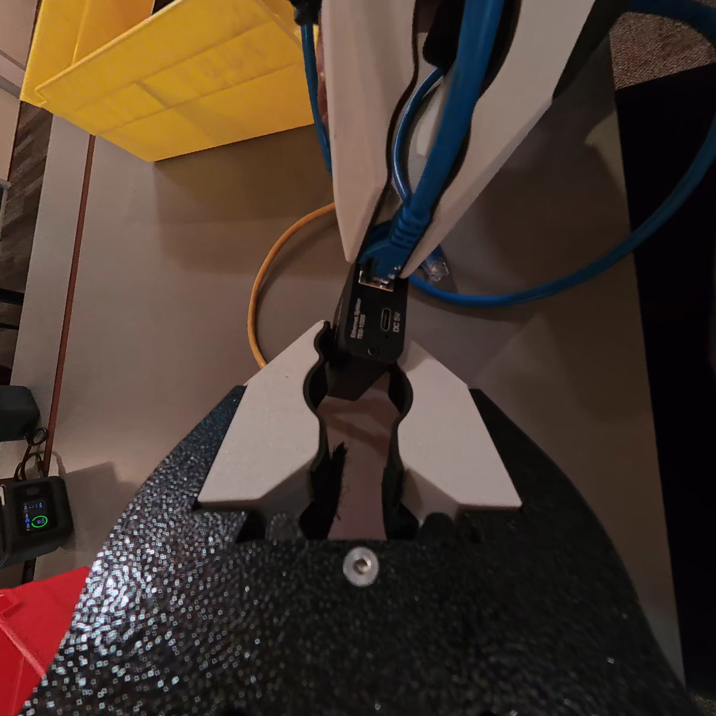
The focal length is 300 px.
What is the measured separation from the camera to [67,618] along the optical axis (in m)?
0.171

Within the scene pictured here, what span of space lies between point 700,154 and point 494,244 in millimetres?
79

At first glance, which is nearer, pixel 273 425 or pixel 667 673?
pixel 667 673

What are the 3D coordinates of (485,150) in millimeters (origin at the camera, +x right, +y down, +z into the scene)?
(37, -61, 88)

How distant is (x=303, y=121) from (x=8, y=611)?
0.374m

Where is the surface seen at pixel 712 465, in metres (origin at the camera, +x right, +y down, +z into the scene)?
(0.144, 0.044, 0.122)

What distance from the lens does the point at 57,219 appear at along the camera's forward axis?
46.5 cm

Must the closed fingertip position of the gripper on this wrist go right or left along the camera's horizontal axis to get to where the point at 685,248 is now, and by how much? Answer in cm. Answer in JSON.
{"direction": "right", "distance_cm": 14.6}

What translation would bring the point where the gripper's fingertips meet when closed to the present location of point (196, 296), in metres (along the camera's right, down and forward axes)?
(-0.155, -0.044, 0.135)

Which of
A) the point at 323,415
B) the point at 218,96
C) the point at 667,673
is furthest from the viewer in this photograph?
the point at 218,96

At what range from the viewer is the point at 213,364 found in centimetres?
26.5

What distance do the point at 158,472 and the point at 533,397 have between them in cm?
15.9

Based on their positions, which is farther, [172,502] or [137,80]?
[137,80]

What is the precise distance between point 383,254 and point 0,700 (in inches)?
13.98

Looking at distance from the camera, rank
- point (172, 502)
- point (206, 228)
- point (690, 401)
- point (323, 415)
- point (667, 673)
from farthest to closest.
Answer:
point (206, 228) > point (323, 415) > point (690, 401) > point (172, 502) > point (667, 673)

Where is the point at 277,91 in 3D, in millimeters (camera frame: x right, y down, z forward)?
(-58, -190, 214)

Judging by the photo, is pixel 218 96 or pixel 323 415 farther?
pixel 218 96

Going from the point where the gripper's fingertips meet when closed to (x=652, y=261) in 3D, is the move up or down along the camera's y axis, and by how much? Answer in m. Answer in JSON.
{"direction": "up", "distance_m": 0.029}

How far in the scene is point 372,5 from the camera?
0.069 m

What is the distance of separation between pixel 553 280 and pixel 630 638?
0.149 meters

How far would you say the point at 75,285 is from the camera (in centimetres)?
40.8

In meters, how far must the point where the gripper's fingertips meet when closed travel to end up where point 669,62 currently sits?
1.086

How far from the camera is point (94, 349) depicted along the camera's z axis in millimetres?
363

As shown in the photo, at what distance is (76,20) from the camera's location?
0.286 metres

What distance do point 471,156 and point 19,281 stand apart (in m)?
3.564

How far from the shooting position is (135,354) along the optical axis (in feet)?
1.056

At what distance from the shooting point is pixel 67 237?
0.442m
